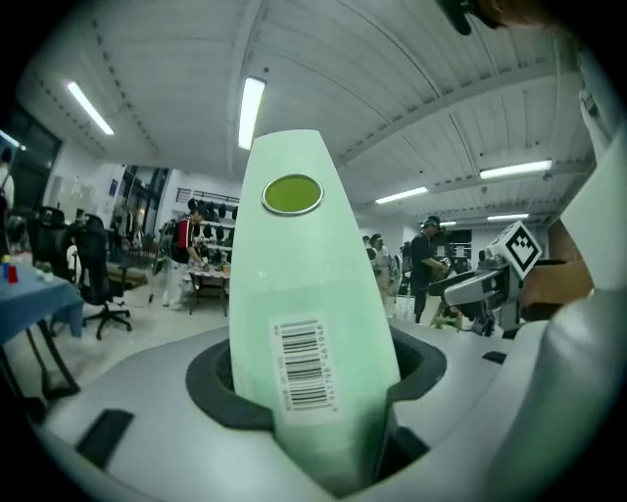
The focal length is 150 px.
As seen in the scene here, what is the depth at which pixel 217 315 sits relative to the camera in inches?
73.29

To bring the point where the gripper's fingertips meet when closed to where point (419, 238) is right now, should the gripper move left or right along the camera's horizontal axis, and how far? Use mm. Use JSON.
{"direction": "right", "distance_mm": 1268}

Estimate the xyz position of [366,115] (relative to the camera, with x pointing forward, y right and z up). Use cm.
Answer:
(146.7, 65.8, 171.1)

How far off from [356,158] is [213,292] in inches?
124.03

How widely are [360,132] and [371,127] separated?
0.635 ft

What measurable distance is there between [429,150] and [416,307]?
7.910 ft

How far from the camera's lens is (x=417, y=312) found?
5.349 ft

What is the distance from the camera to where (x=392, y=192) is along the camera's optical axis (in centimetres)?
353.5

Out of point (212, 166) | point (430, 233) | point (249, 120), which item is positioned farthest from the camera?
point (212, 166)

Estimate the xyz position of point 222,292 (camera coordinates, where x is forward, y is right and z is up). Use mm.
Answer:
(1926, -1361, -652)

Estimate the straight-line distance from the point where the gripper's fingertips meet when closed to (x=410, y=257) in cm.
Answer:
195.4

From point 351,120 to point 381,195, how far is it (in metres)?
2.61

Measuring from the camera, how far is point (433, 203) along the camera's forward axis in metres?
3.56

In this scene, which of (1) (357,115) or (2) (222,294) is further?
(2) (222,294)

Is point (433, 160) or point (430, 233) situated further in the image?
point (433, 160)

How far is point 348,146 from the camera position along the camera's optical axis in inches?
84.93

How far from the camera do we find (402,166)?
238.6cm

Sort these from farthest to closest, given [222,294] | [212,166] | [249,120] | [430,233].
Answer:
[212,166] → [222,294] → [430,233] → [249,120]

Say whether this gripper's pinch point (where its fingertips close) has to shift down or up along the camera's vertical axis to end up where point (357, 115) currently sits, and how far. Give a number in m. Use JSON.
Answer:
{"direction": "up", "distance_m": 1.776}

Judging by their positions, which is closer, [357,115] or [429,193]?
[357,115]

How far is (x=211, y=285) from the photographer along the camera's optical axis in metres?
2.17

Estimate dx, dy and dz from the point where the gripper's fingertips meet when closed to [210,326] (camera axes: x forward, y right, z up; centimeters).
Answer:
(141.8, -135.3, -95.2)

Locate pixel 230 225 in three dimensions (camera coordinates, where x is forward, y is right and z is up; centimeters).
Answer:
(254.1, -158.8, 43.7)

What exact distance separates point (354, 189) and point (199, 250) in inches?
148.70

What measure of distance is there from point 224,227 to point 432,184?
4.47 m

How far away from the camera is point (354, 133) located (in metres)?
1.85

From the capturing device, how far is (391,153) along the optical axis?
2.12m
